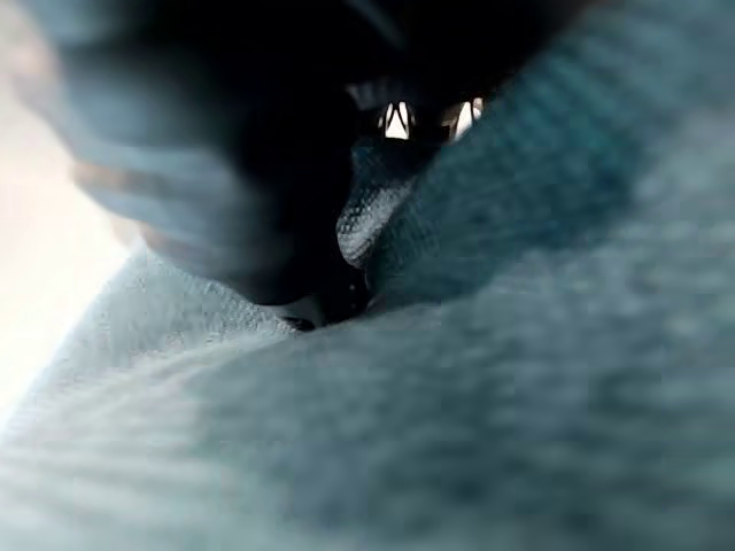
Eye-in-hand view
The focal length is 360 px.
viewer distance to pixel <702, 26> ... 64 mm
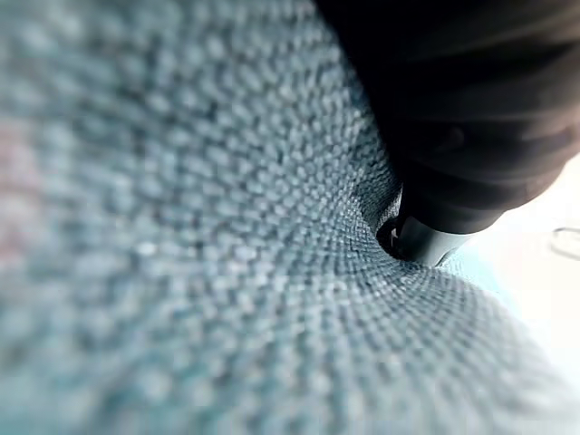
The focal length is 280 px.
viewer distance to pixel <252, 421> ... 43 mm
